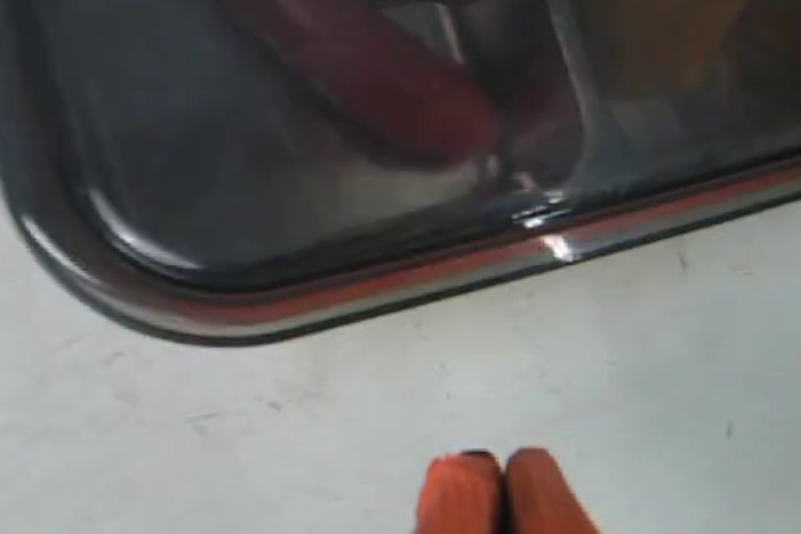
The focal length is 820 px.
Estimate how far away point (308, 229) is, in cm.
23.1
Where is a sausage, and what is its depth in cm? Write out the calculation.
Pixel: (378, 71)
Edges: (308, 88), (373, 9)
Apparent size = √((373 - 308)² + (88 - 9)²) = 102 px
True size ≈ 2.8 cm
Depth = focal length × true size / apparent size = 820 × 2.8 / 102 = 22.5 cm
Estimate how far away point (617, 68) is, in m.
0.218
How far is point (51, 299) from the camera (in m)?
0.212
